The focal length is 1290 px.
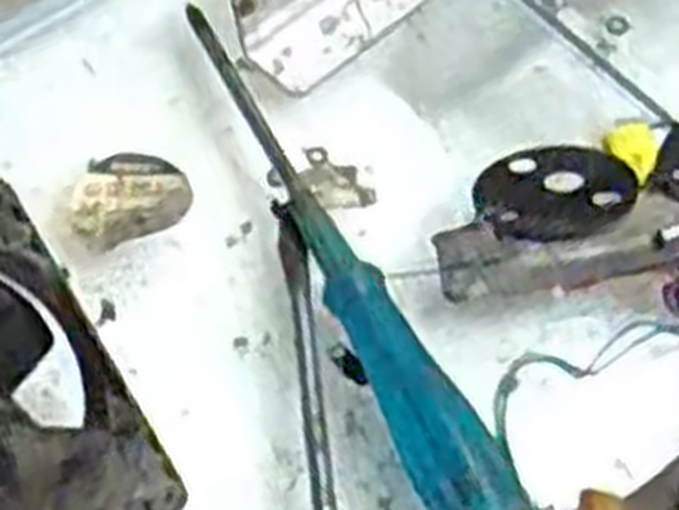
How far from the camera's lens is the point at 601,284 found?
0.43 m

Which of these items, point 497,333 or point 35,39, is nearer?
point 497,333

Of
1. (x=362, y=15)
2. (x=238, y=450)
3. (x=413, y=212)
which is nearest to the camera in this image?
(x=238, y=450)

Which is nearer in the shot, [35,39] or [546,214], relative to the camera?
[546,214]

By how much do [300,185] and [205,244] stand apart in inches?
1.62

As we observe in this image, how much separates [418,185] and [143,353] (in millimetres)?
116

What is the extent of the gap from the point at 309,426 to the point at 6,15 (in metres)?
0.23

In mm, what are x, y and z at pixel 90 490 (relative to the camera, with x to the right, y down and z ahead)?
(-72, 68, 377)

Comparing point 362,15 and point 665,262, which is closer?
point 665,262

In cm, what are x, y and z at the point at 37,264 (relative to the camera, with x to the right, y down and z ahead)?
(-8.1, 0.2, 35.0)

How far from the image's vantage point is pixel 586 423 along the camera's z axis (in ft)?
1.36

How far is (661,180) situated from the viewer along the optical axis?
1.460 ft

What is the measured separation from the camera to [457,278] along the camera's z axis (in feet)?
1.38

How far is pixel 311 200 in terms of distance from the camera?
46.6 centimetres

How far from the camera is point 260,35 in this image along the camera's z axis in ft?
1.64

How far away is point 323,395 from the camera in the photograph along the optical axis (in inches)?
16.78

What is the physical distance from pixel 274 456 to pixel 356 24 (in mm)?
183

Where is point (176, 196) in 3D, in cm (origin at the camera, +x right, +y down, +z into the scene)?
(-5.9, -2.1, 46.8)

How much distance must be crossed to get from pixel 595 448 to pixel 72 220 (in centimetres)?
20.1

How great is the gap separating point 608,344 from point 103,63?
231 mm

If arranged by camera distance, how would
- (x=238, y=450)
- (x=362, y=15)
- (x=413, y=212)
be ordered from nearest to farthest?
(x=238, y=450)
(x=413, y=212)
(x=362, y=15)

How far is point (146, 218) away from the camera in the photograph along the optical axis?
46.4 centimetres

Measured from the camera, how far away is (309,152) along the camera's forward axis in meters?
0.48
